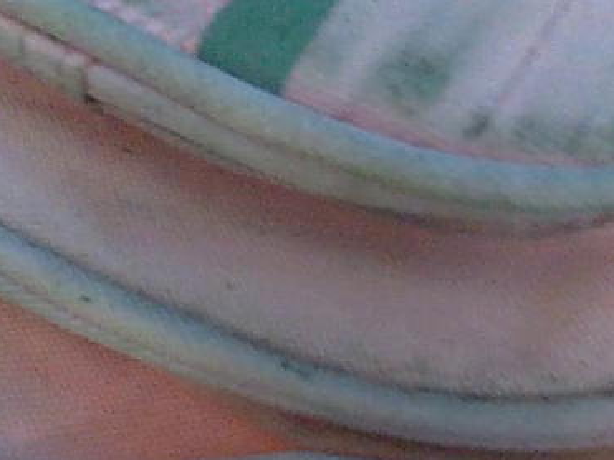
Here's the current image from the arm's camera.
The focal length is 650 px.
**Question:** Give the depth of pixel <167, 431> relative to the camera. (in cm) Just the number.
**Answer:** 6.9

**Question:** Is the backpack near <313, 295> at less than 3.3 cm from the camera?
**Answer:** no

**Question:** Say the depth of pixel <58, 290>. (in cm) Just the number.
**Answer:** 6.6

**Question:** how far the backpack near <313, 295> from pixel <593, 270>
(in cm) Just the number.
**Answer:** 2.8

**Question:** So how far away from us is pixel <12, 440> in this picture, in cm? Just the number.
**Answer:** 7.2

